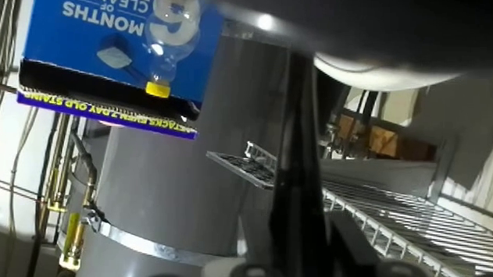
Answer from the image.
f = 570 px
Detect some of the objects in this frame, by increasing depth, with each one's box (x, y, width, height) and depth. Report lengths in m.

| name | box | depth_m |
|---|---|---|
| metal pipe | [60, 131, 38, 140] | 1.708 |
| metal pipe | [50, 116, 30, 96] | 2.344 |
| metal pipe | [45, 113, 25, 98] | 2.378 |

